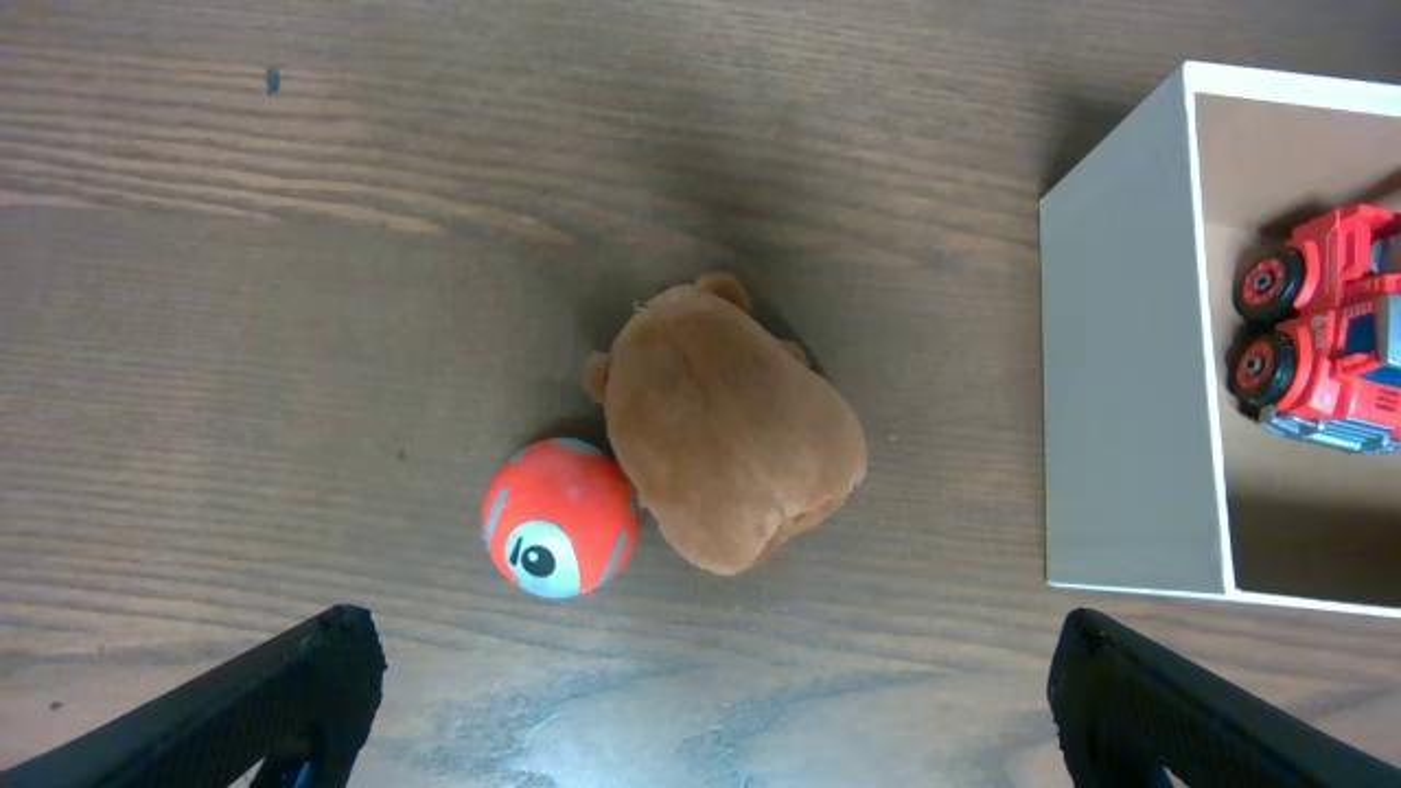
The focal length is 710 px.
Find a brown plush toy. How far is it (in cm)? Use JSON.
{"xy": [736, 438], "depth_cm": 22.7}
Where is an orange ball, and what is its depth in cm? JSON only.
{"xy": [561, 517], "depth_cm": 24.6}
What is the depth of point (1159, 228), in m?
0.253
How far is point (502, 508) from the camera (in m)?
0.251
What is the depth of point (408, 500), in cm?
29.9
